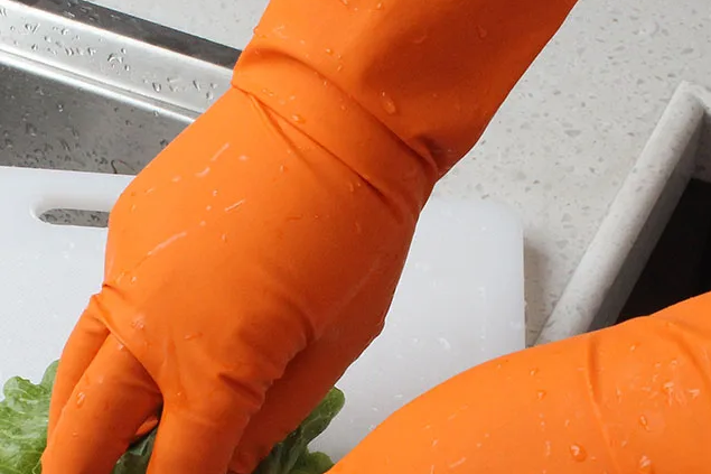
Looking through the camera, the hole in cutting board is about 772 millimetres away.
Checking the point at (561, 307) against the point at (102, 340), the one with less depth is the point at (102, 340).
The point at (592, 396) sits 512 millimetres from the camera.
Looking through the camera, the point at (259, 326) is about 570 millimetres away.
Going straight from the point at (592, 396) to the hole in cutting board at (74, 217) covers 355 millimetres.
